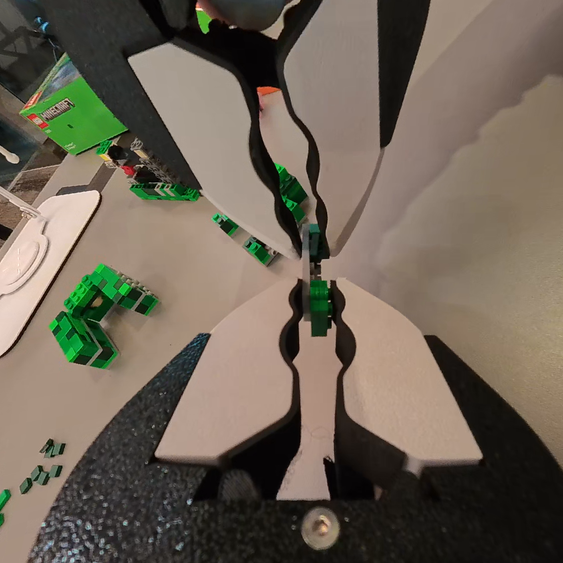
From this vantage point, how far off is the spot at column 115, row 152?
34.9 centimeters
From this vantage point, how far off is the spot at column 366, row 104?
9.8 centimeters
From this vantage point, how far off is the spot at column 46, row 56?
261.7 centimeters
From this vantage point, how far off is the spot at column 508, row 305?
14.5 centimeters
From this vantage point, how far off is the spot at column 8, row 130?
329.6 centimeters
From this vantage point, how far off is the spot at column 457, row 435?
6.1 centimeters
